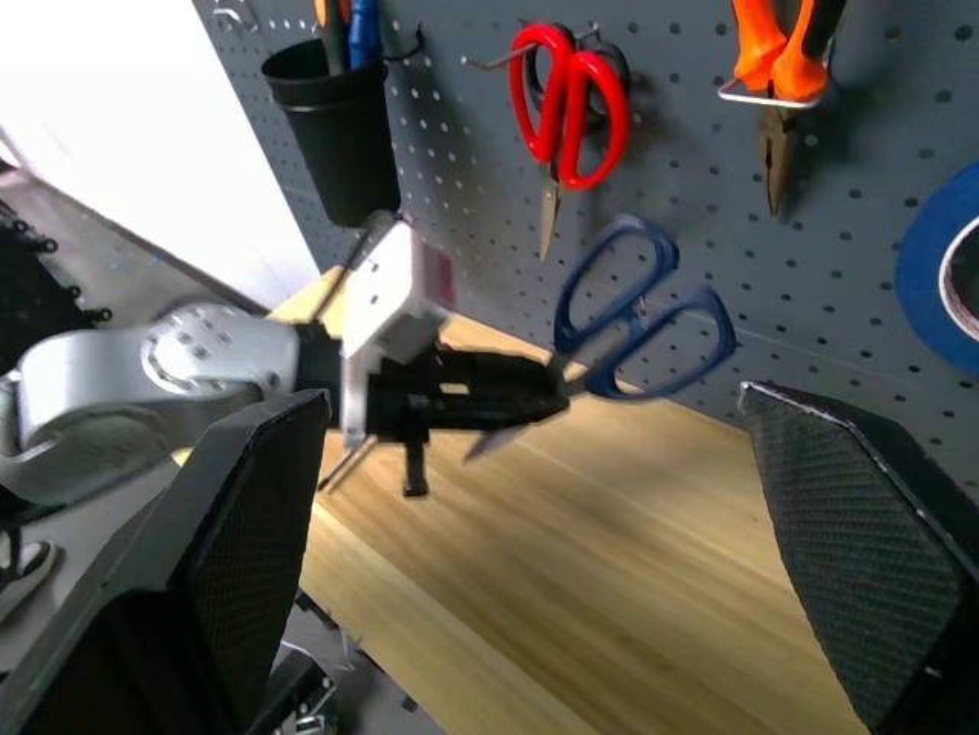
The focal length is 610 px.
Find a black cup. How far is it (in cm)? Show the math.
Pixel: (338, 114)
Edge pixels: (310, 40), (388, 208)
Span in the image = √((388 − 310)² + (208 − 40)²) = 185 px
Physical span ≈ 12.9 cm
Depth = focal length × physical span ÷ span in the image = 610 × 12.9 ÷ 185 = 42.5 cm
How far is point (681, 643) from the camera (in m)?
0.364
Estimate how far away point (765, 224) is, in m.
0.351
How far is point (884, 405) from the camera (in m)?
0.386
